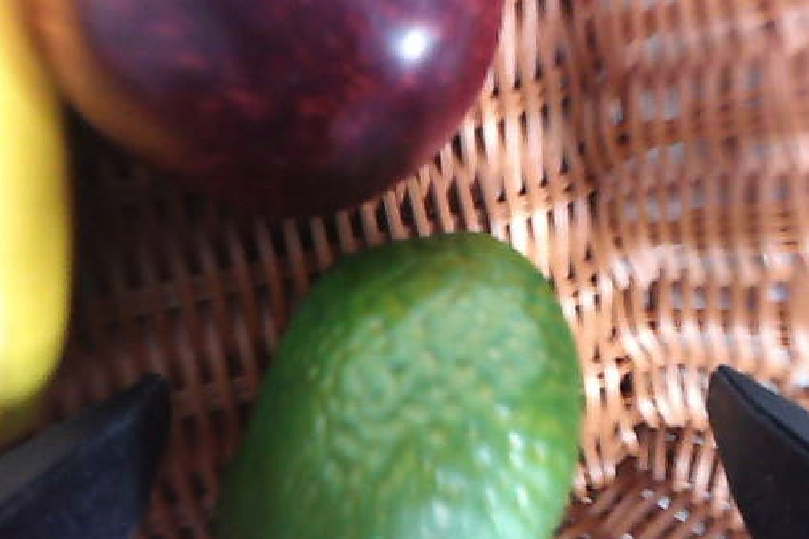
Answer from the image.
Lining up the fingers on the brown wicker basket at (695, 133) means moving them 0.048m right and 0.036m up.
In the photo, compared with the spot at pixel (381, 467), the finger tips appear higher.
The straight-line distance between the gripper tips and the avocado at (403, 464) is 0.024m.
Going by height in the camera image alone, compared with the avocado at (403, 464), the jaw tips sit higher.
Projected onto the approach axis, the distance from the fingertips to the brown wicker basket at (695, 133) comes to 0.032m.
